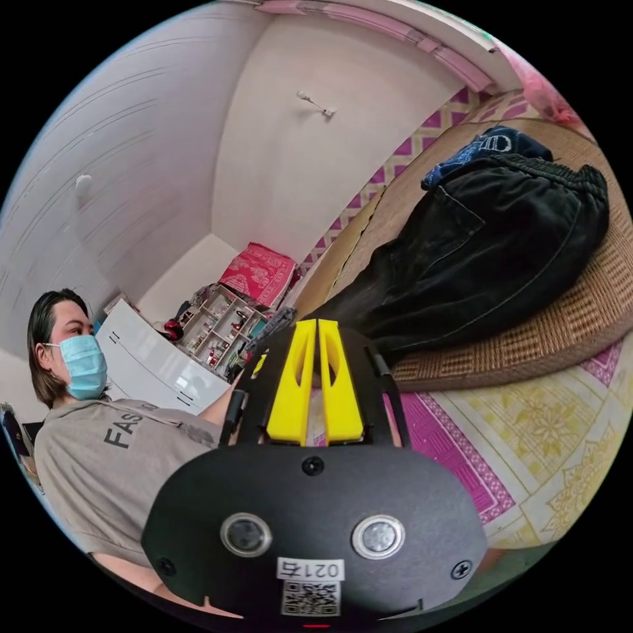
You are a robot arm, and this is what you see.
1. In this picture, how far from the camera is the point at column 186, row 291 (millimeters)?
2810 mm
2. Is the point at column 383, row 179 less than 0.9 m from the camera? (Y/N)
N
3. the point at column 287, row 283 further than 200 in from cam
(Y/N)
N
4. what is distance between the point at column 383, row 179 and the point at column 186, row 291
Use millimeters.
3376 mm
